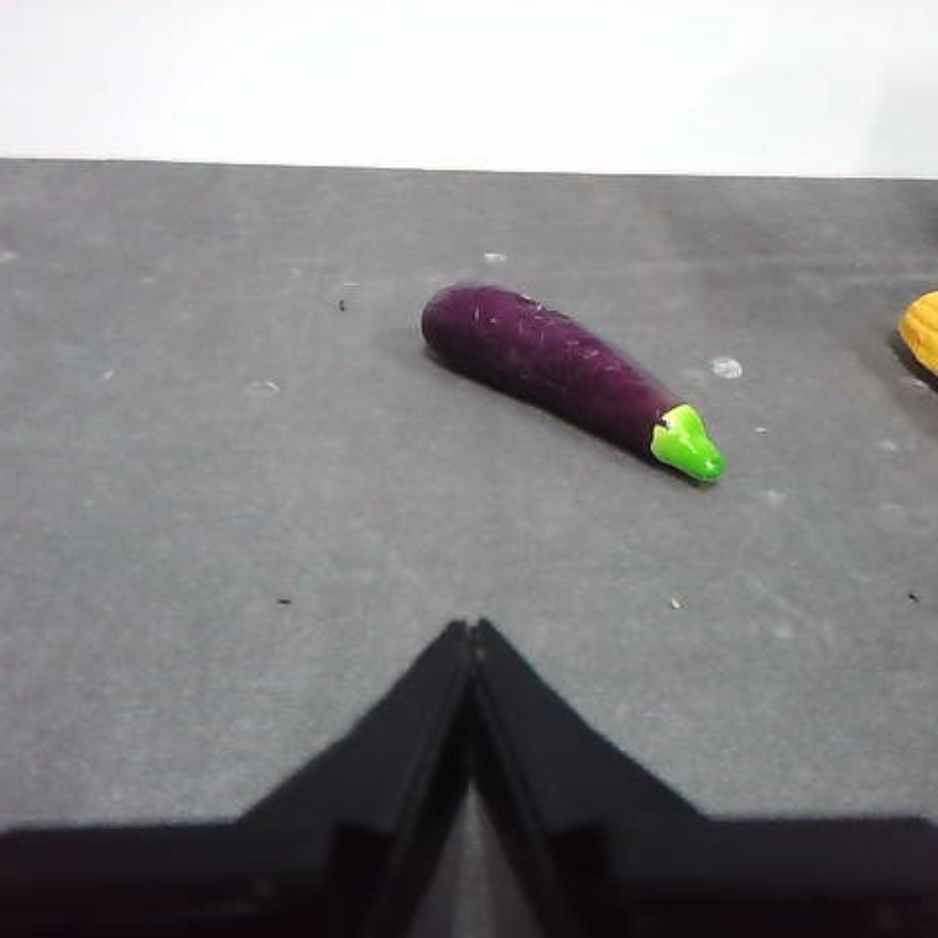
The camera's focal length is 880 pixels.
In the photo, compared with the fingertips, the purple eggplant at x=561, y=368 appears higher.
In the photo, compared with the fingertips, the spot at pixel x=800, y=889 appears lower.
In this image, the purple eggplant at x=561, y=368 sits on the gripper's right.
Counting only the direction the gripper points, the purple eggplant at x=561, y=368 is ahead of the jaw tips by 28 cm.
